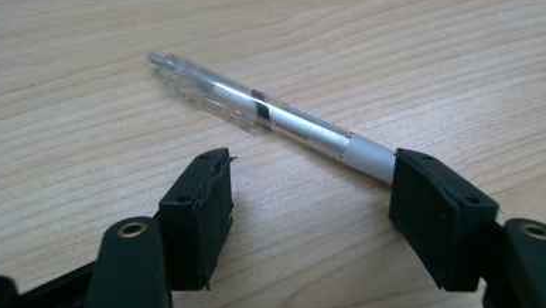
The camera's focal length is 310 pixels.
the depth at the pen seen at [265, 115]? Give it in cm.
Depth: 11.7cm.
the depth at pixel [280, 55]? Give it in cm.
Depth: 14.6cm.
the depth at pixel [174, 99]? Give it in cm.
Depth: 13.4cm.
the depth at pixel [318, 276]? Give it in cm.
Depth: 9.6cm.
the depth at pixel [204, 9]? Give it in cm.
Depth: 16.6cm.
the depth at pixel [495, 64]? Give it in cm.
Depth: 14.1cm.
